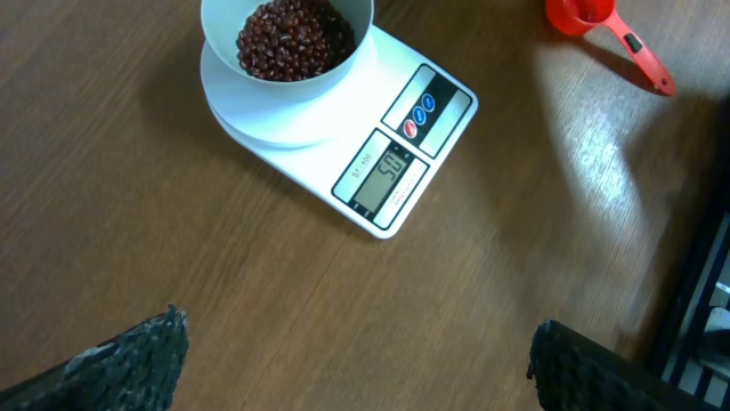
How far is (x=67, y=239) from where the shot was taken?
12.00 inches

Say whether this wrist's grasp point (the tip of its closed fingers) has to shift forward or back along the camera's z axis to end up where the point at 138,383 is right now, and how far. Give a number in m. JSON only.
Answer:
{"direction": "back", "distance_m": 0.019}

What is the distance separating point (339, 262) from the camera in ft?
1.004

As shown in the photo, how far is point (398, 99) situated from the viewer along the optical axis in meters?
0.313

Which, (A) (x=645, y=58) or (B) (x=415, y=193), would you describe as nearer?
(B) (x=415, y=193)

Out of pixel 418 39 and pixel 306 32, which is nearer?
pixel 306 32

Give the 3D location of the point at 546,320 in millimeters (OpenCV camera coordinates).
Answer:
(148, 93, 301)

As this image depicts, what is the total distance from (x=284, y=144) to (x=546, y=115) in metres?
0.237

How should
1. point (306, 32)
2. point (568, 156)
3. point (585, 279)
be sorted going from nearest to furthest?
point (306, 32), point (585, 279), point (568, 156)

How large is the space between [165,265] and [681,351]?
0.418 metres

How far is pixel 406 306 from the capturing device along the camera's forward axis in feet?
0.985

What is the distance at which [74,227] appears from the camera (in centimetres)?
30.7

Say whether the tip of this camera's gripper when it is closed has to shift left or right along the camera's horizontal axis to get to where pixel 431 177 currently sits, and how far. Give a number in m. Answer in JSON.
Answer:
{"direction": "right", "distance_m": 0.056}

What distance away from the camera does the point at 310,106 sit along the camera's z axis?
0.951ft

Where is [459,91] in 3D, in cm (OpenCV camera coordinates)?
(8.1, -9.9, 32.1)

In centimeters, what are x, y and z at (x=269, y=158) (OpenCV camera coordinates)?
(-7.7, -3.9, 29.8)

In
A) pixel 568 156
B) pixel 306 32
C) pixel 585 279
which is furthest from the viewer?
pixel 568 156

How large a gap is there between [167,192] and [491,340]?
29.6 centimetres

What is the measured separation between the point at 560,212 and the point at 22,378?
0.452 metres

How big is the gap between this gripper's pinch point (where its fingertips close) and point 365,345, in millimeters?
212

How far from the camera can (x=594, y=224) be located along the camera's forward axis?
0.319 metres

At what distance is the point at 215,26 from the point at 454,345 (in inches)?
11.79

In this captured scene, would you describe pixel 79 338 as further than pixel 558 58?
No

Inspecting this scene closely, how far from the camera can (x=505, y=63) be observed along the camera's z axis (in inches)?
13.71

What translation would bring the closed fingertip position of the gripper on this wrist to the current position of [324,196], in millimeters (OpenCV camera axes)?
(-32, -41, 199)

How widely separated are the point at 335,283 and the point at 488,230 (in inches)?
5.37

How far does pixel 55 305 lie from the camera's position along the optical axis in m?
0.293
